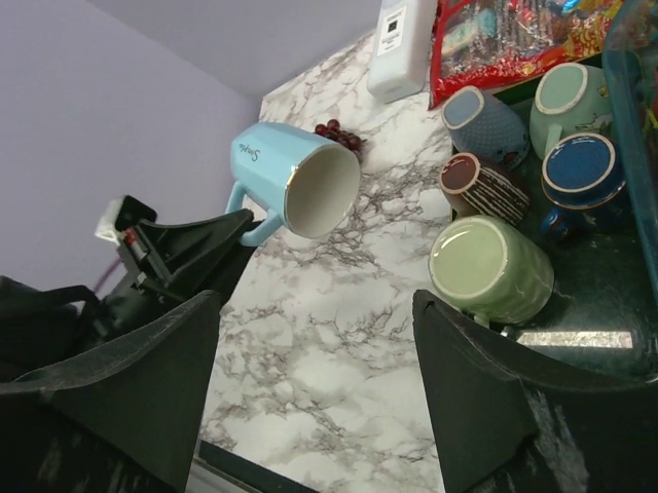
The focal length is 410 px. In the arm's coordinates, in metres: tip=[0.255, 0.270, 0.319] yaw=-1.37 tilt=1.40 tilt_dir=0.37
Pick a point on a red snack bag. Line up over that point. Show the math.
Red snack bag: pixel (491, 43)
Spot straight below the gripper: (575, 380)
Error right in the image: about 0.019 m (as if seen from straight overhead; perspective puts the point's pixel left of the landing spot)
Error up in the image: about 0.365 m
Image right, in the arm's axes = (cos(yaw), sin(yaw)) = (cos(-1.37), sin(-1.37)) = (0.199, -0.980)
Image up, in the arm's axes = (-sin(yaw), cos(yaw)) = (0.980, 0.199)
Move = error right * image right + error up * image up = 0.019 * (0.199, -0.980) + 0.365 * (0.980, 0.199) = (0.361, 0.054) m
Target = tip + move = (0.255, 0.270) + (0.361, 0.054) = (0.616, 0.324) m
Length of the move = sqrt(0.361^2 + 0.054^2) = 0.365 m
Lined up before moving (within 0.02 m)? 0.365 >= 0.02, so no
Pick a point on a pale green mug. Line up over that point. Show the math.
Pale green mug: pixel (489, 272)
Spot straight below the gripper: (575, 380)
Error right in the image: about -0.017 m
Error up in the image: about 0.078 m
Image right, in the arm's axes = (cos(yaw), sin(yaw)) = (cos(-1.37), sin(-1.37)) = (0.199, -0.980)
Image up, in the arm's axes = (-sin(yaw), cos(yaw)) = (0.980, 0.199)
Move = error right * image right + error up * image up = -0.017 * (0.199, -0.980) + 0.078 * (0.980, 0.199) = (0.073, 0.032) m
Target = tip + move = (0.255, 0.270) + (0.073, 0.032) = (0.328, 0.302) m
Length of the move = sqrt(0.073^2 + 0.032^2) = 0.080 m
Lined up before moving (within 0.02 m)? 0.080 >= 0.02, so no
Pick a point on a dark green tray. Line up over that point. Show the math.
Dark green tray: pixel (597, 324)
Spot straight below the gripper: (575, 380)
Error right in the image: about 0.029 m
Error up in the image: about 0.043 m
Image right, in the arm's axes = (cos(yaw), sin(yaw)) = (cos(-1.37), sin(-1.37)) = (0.199, -0.980)
Image up, in the arm's axes = (-sin(yaw), cos(yaw)) = (0.980, 0.199)
Move = error right * image right + error up * image up = 0.029 * (0.199, -0.980) + 0.043 * (0.980, 0.199) = (0.048, -0.020) m
Target = tip + move = (0.255, 0.270) + (0.048, -0.020) = (0.303, 0.250) m
Length of the move = sqrt(0.048^2 + (-0.020)^2) = 0.052 m
Lined up before moving (within 0.02 m)? 0.052 >= 0.02, so no
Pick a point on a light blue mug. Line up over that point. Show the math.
Light blue mug: pixel (314, 192)
Spot straight below the gripper: (575, 380)
Error right in the image: about -0.116 m
Error up in the image: about 0.155 m
Image right, in the arm's axes = (cos(yaw), sin(yaw)) = (cos(-1.37), sin(-1.37)) = (0.199, -0.980)
Image up, in the arm's axes = (-sin(yaw), cos(yaw)) = (0.980, 0.199)
Move = error right * image right + error up * image up = -0.116 * (0.199, -0.980) + 0.155 * (0.980, 0.199) = (0.129, 0.145) m
Target = tip + move = (0.255, 0.270) + (0.129, 0.145) = (0.384, 0.415) m
Length of the move = sqrt(0.129^2 + 0.145^2) = 0.194 m
Lined up before moving (within 0.02 m)? 0.194 >= 0.02, so no
